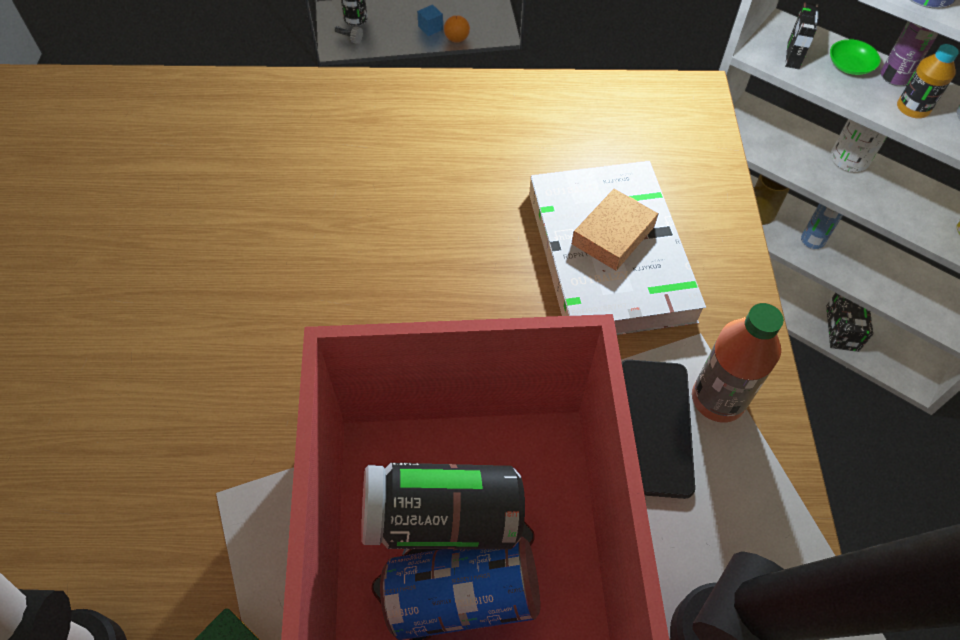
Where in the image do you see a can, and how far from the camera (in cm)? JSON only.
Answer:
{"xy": [458, 590], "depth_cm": 62.6}

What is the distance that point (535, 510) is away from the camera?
2.460 ft

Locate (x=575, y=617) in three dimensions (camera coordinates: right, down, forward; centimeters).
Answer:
(8.4, 26.3, 69.8)

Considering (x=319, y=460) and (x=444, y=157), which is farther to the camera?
(x=444, y=157)

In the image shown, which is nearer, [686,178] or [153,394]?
[153,394]

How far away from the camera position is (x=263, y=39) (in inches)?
95.52

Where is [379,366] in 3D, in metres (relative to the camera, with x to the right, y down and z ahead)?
(-0.089, 0.041, 0.702)

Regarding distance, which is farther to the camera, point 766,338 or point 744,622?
point 766,338

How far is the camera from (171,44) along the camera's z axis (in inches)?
94.87

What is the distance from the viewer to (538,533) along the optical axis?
0.738m

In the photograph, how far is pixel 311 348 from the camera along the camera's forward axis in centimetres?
64.9

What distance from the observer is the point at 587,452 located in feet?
2.503

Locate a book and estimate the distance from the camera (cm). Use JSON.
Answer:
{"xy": [643, 276], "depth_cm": 86.2}

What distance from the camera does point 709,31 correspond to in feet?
8.094

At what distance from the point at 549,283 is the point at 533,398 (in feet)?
0.564

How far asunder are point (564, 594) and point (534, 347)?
8.85 inches

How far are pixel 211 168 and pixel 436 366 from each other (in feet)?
1.525

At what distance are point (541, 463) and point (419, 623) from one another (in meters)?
0.207

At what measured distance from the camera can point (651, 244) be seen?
0.886m
